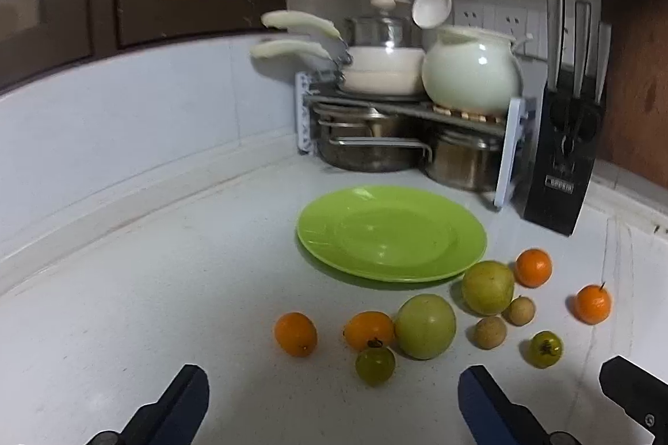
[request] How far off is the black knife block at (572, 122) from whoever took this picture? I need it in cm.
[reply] ~34.0 centimeters
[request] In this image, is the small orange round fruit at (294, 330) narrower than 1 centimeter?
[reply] no
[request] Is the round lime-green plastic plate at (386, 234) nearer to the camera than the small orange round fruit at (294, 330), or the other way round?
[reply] the small orange round fruit
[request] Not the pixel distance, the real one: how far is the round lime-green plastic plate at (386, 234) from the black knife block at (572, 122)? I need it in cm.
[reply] ~28.5 centimeters
